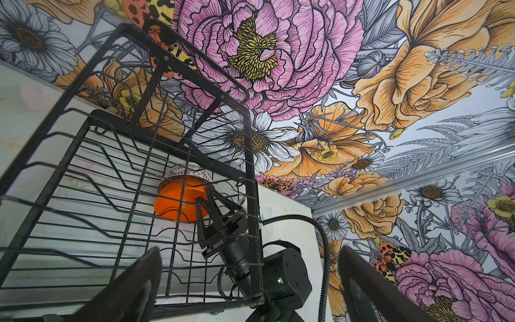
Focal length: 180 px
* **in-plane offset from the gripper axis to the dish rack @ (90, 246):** left 10in, down 7in
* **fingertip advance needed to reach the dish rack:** 6in
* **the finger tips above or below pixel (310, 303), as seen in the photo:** above
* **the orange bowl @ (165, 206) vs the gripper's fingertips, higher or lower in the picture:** higher
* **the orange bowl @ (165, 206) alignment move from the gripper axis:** left 7in, down 6in
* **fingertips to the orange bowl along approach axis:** 9in
